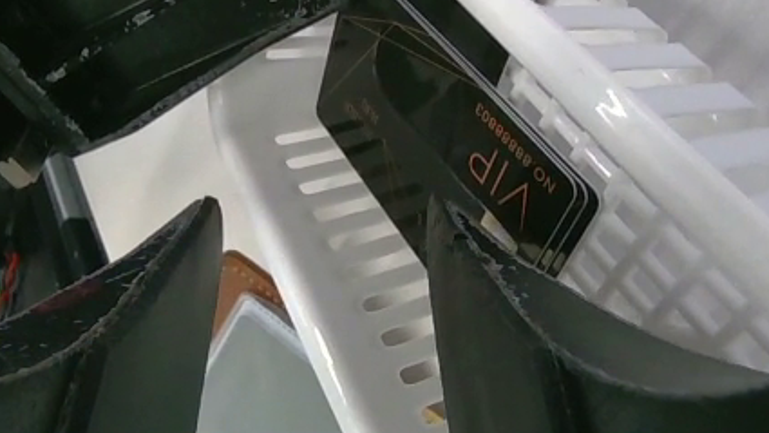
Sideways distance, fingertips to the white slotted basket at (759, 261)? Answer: My estimate is 2.2in right.
